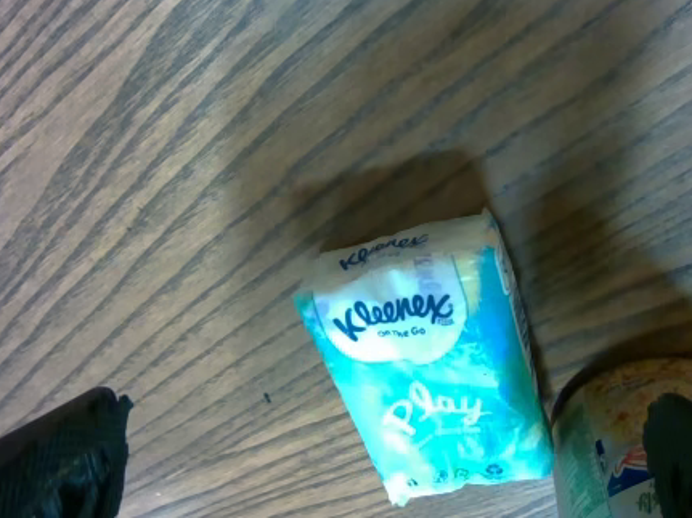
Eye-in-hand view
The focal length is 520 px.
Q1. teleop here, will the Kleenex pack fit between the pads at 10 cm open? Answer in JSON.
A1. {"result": true}

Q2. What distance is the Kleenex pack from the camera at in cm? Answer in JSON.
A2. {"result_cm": 12.5}

